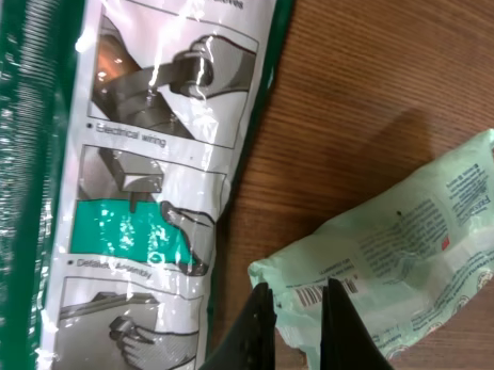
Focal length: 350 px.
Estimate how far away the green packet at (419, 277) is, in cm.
15.5
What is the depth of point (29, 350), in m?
0.120
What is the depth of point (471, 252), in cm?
15.3
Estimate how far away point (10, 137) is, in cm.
10.5
